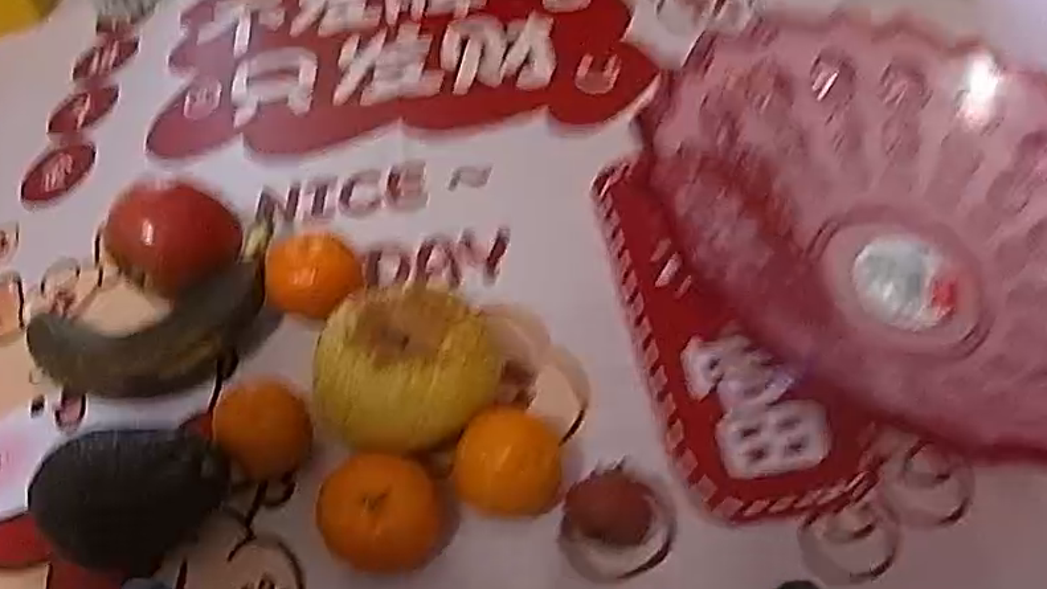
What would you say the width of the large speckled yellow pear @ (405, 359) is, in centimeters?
Just about 6.8 centimeters.
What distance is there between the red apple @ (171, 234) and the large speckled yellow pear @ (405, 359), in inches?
That's roughly 5.4 inches.
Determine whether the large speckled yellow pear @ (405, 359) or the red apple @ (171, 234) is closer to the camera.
The closer one is the large speckled yellow pear.
